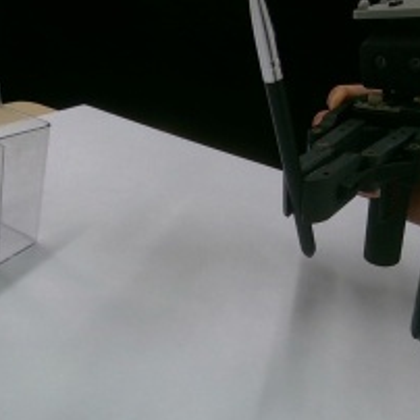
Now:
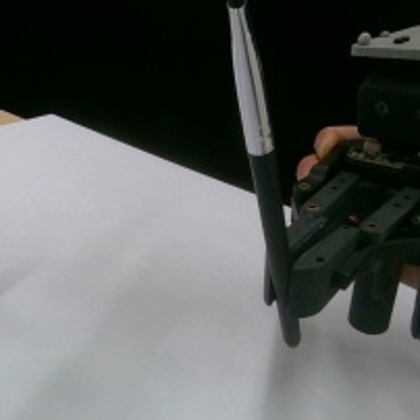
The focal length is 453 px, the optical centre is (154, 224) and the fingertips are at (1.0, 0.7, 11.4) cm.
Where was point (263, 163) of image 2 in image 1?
[274, 96]
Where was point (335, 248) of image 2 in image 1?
[339, 166]
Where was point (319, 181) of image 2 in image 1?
[329, 126]
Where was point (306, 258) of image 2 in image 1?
[315, 174]
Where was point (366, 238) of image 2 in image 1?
[366, 161]
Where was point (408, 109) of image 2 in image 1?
[402, 60]
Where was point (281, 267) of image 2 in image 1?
[296, 182]
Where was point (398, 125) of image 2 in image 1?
[394, 75]
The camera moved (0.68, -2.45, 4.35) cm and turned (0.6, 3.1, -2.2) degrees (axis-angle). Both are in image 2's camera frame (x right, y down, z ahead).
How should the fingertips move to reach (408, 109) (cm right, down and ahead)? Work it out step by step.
In image 1: (402, 60)
Lens distortion: small
With the camera's turn undone = (402, 60) rotated by (-0.6, -3.1, 2.2) degrees = (376, 79)
Shift in x = 376 - 408 = -32 px
Pixels from centre = 376 - 154 = 222 px
Depth = (focal length * move right - pixels from centre * move ahead) / shift = (453 * 0.68 - 222 * 4.35) / (-32) = (308.04 - 965.7) / (-32) = -657.66 / (-32) = 20.6 cm
Right of the camera: about 11.7 cm
Down from the camera: about -5.3 cm
From the fingertips = (right, down, depth) - fingertips = (11.7, -5.3, 20.6) - (1.0, 0.7, 11.4) = (10.7, -6.0, 9.2) cm
Is that point where the fingertips would close? no
